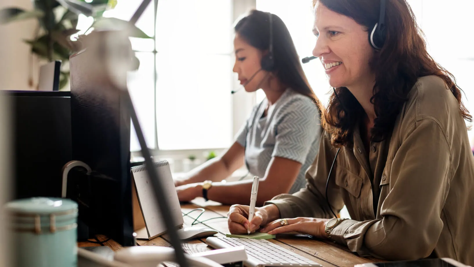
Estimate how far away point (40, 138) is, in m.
0.960
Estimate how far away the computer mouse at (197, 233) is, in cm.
103.3
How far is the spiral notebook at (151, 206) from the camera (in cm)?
100.5
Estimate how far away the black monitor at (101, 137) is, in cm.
78.0
